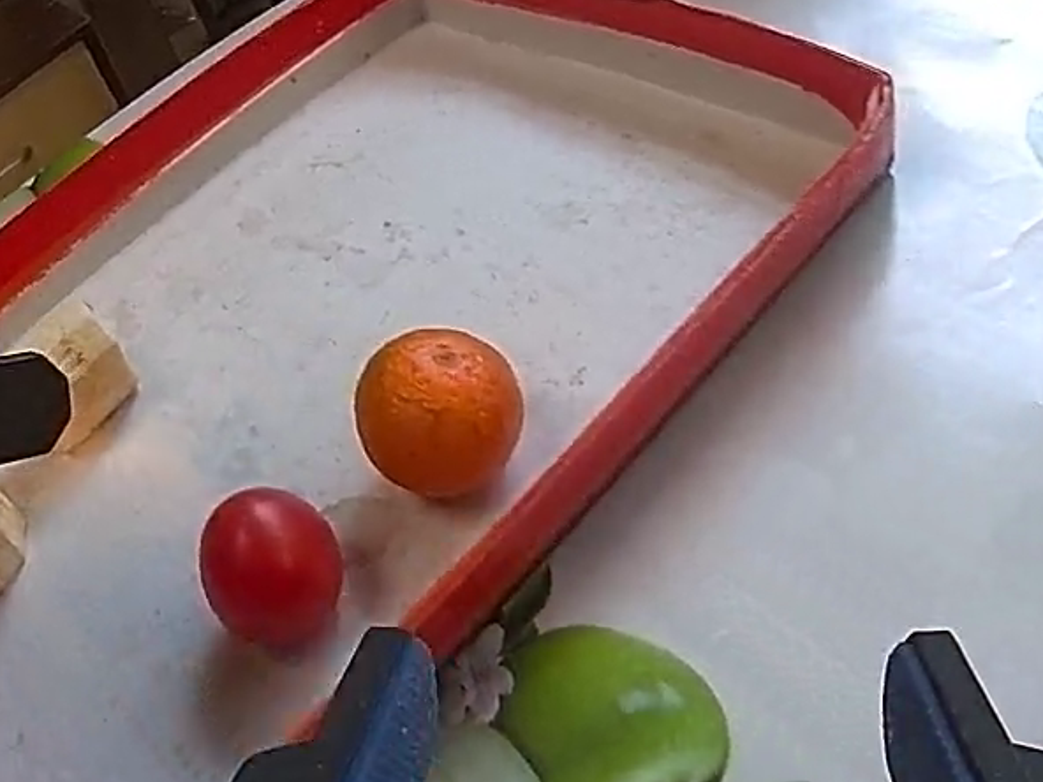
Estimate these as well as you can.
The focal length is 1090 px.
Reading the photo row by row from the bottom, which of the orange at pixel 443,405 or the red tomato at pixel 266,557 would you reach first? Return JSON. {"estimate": "the red tomato"}
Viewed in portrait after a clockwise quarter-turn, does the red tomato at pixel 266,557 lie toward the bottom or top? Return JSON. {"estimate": "top"}
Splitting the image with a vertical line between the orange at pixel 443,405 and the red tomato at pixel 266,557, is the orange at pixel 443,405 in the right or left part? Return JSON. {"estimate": "right"}
